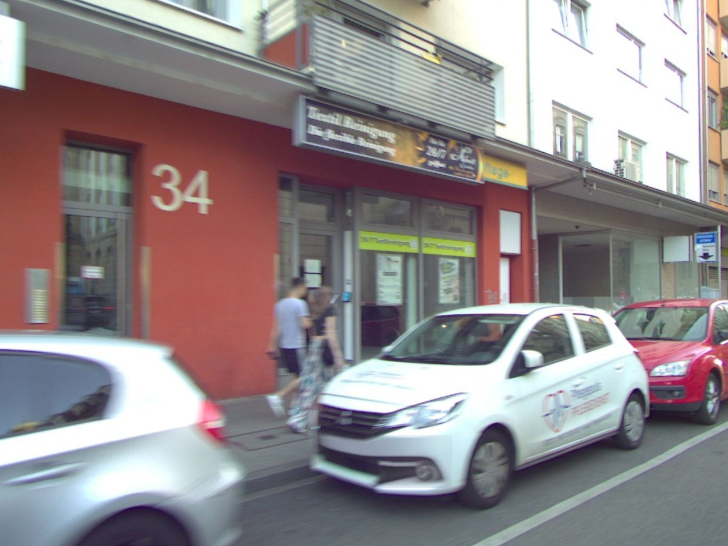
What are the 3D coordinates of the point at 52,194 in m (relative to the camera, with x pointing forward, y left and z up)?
(6.41, 3.53, 0.86)

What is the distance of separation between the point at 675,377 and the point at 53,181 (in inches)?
293

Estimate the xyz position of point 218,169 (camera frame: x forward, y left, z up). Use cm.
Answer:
(782, 199, 136)

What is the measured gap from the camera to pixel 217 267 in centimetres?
777

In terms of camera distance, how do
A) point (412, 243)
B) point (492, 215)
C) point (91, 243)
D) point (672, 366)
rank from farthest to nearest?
point (492, 215) → point (412, 243) → point (91, 243) → point (672, 366)

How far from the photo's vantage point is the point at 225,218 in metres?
7.85

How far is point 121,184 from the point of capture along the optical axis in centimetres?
731

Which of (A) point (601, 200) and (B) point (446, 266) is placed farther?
(A) point (601, 200)

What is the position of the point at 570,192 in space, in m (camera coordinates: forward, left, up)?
(14.77, -5.25, 1.97)

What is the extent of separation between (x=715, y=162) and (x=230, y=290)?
71.8 feet

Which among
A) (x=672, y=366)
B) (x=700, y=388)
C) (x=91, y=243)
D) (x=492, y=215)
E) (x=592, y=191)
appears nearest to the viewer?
(x=700, y=388)

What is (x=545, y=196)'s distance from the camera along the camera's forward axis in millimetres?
14021

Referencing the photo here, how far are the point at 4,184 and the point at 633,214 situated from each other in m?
16.4

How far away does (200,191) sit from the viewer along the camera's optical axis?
764cm

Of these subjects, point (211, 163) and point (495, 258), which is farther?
point (495, 258)

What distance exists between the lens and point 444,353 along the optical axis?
5.18 metres

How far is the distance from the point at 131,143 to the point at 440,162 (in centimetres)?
459

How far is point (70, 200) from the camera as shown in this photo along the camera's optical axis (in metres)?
6.83

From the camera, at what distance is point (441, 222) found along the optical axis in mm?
13177

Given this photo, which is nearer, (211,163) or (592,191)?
(211,163)

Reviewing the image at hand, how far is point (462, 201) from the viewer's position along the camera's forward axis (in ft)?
38.6

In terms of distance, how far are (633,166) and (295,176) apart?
10996 mm

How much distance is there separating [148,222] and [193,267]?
818 millimetres
